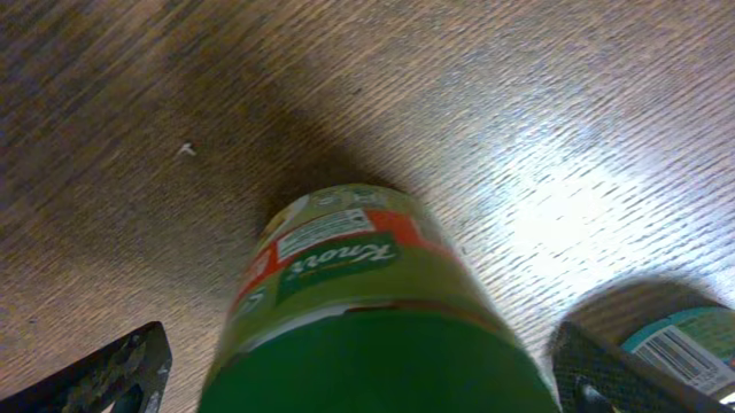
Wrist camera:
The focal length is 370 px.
For the TCP to reach the tin can near x=365, y=332, what translation is needed in the TCP frame? 0.1 cm right, then 3.3 cm up, then 3.1 cm back
